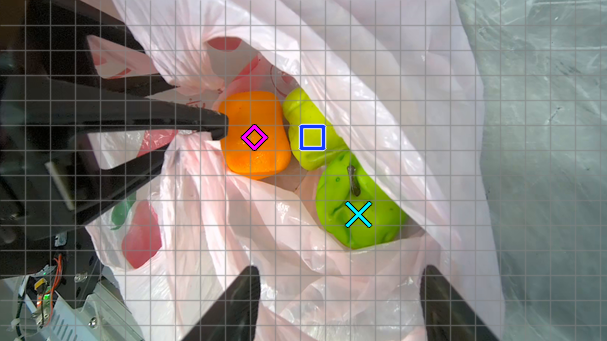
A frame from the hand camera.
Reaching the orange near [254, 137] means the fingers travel 59mm to the left, 7mm up and 99mm forward.
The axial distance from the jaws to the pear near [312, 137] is 100mm.
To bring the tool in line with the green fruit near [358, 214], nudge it right.
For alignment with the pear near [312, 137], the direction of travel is left.
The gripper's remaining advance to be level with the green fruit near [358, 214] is 52mm.
